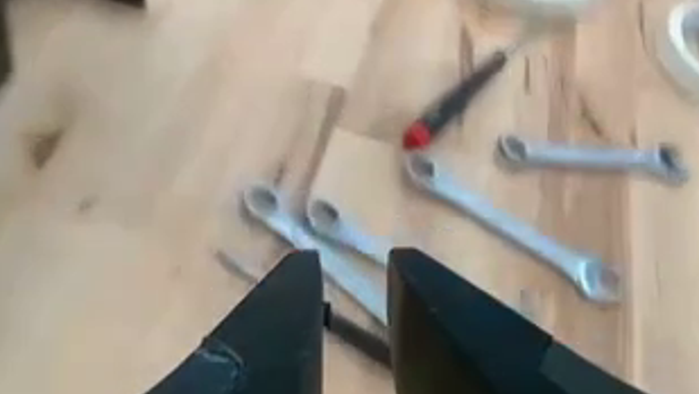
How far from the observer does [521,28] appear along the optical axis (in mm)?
504

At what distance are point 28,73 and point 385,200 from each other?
0.21 m

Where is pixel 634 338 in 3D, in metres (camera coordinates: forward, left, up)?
(0.373, -0.138, -0.069)

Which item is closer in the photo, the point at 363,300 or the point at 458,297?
the point at 458,297

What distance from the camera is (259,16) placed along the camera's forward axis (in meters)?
0.46

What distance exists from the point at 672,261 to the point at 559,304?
0.255ft

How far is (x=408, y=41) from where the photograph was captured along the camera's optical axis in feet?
1.55

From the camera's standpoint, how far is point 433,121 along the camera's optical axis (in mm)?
420

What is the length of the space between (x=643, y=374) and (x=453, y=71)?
0.675 feet

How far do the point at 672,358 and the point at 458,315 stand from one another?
0.33 metres

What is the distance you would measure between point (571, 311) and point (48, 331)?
24.7cm

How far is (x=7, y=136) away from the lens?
14.34 inches

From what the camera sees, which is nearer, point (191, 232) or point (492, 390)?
point (492, 390)

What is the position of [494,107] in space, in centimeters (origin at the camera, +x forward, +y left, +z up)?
(45.2, -8.7, 5.5)

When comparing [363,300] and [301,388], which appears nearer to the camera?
[301,388]

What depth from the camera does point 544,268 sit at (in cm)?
38.7

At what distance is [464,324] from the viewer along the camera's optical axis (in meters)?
0.08

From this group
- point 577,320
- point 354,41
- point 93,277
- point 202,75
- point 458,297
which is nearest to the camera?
point 458,297

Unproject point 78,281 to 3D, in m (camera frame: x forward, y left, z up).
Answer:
(0.327, 0.124, -0.039)

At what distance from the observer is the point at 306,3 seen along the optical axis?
18.66 inches

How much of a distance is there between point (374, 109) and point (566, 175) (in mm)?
116

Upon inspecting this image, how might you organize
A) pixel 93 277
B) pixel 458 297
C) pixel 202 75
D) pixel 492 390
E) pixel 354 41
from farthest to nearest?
pixel 354 41 > pixel 202 75 > pixel 93 277 > pixel 458 297 > pixel 492 390

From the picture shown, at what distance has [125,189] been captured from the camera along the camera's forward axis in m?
0.36
